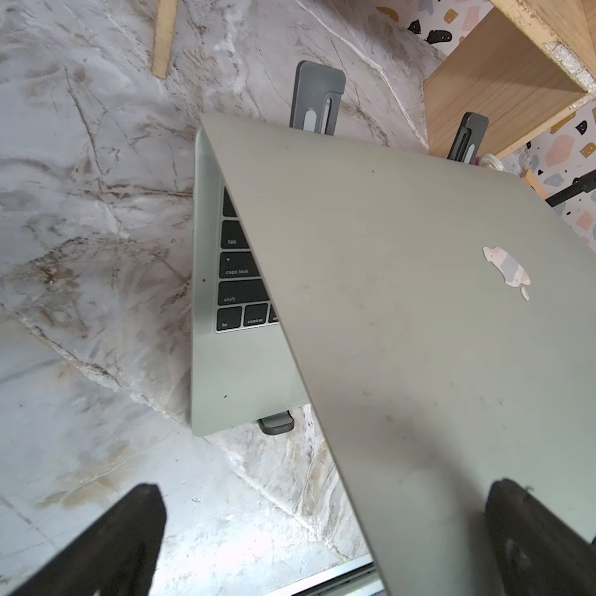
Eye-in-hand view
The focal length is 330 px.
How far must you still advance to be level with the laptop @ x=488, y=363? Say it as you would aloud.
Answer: six centimetres
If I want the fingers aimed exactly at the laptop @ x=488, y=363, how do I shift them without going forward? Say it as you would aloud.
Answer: right seven centimetres and up zero centimetres
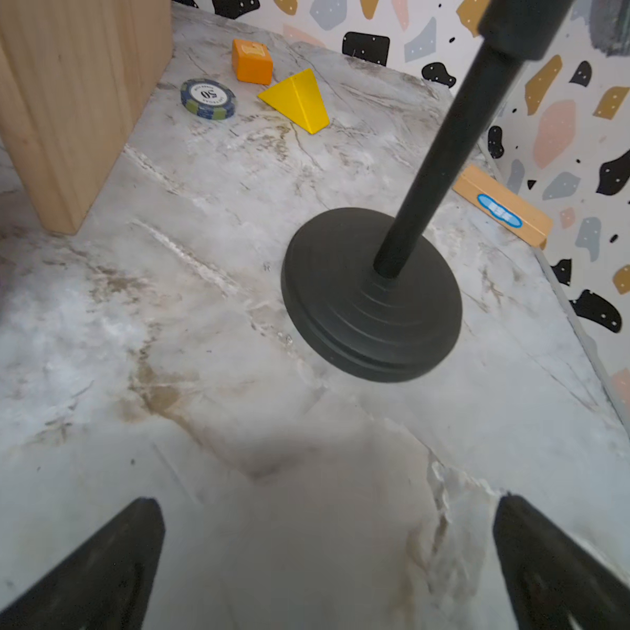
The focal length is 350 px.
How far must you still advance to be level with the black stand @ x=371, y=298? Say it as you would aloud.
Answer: eleven centimetres
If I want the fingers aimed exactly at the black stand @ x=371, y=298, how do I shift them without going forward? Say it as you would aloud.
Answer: right two centimetres and up one centimetre
